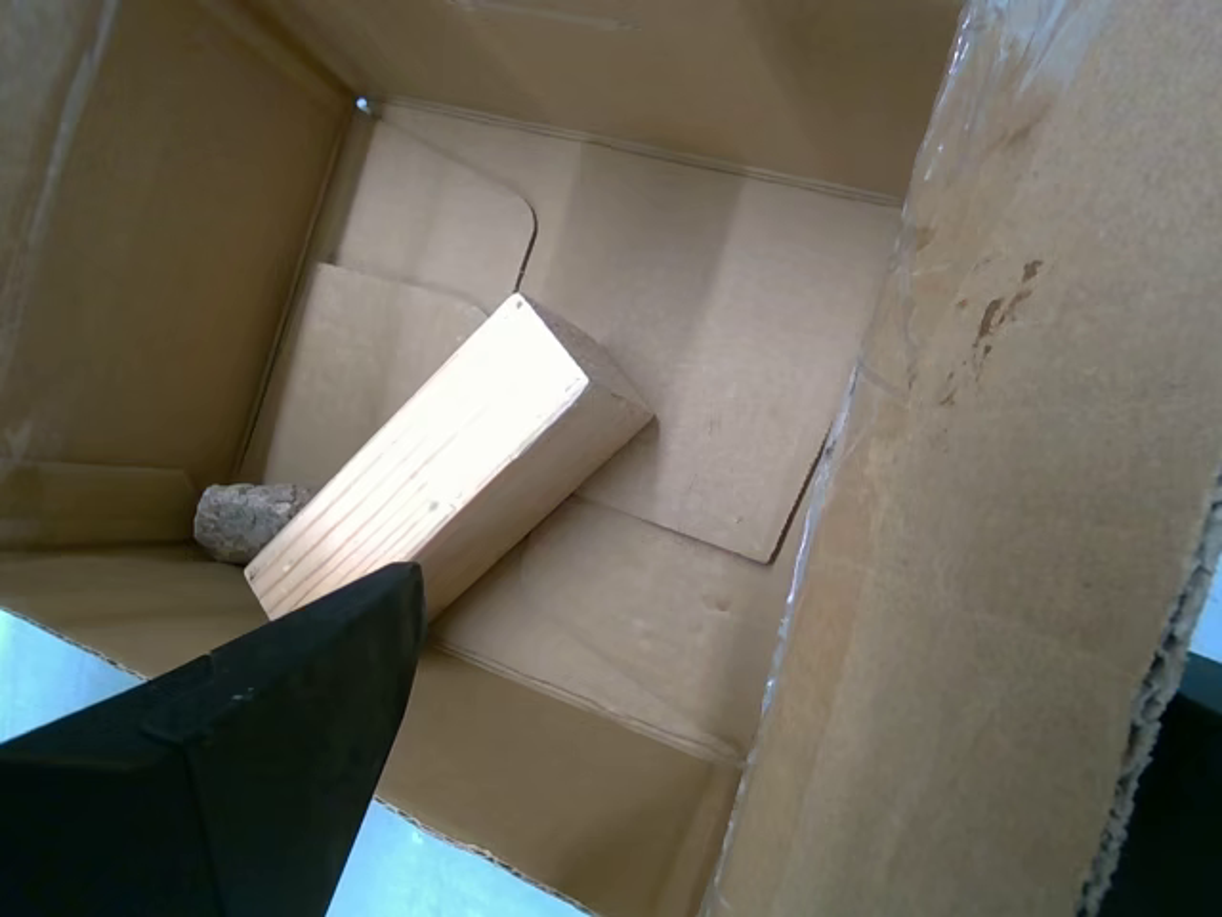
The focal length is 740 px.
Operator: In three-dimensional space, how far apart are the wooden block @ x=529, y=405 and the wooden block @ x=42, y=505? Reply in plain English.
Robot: A straight line from the wooden block @ x=529, y=405 to the wooden block @ x=42, y=505 would be 6 inches long.
